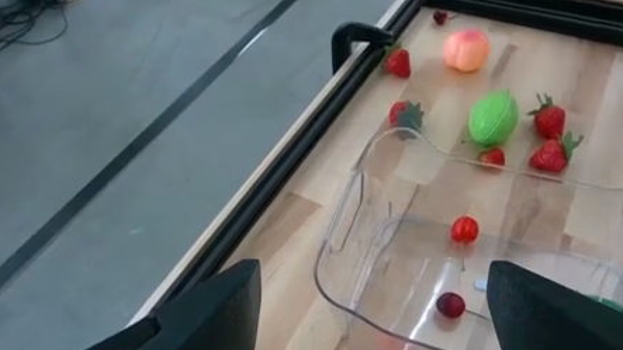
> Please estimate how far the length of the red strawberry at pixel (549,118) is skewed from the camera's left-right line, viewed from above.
Approximately 84°.
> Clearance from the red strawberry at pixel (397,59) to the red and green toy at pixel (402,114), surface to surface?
Approximately 0.076 meters.
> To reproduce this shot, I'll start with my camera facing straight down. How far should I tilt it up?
Approximately 41°.
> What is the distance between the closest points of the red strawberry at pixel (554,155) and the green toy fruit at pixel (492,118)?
Approximately 0.030 meters.
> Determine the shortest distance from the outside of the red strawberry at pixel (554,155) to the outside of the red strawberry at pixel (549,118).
Approximately 0.026 meters.
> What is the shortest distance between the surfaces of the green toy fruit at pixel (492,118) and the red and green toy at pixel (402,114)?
Approximately 0.051 meters.
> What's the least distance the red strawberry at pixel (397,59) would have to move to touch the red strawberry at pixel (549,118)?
Approximately 0.153 meters.
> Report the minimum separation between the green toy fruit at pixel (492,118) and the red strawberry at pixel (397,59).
Approximately 0.114 meters.
